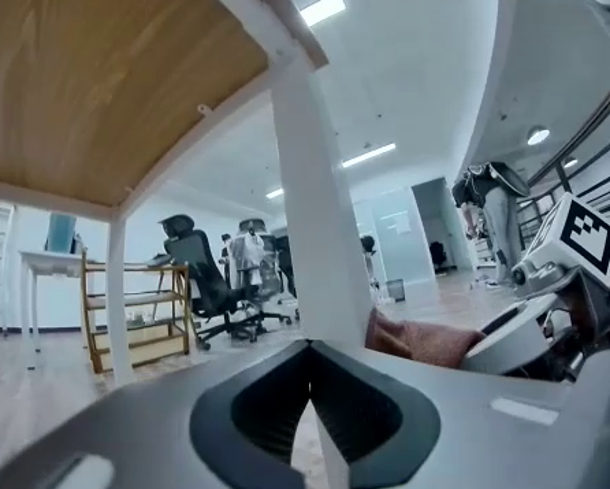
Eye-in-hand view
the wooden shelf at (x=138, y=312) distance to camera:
1392 millimetres
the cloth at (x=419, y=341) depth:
151 millimetres
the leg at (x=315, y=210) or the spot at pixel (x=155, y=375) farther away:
the spot at pixel (x=155, y=375)
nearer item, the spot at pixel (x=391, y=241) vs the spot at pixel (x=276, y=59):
the spot at pixel (x=276, y=59)
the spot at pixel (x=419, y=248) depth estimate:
4376 millimetres
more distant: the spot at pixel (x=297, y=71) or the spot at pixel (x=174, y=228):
the spot at pixel (x=174, y=228)
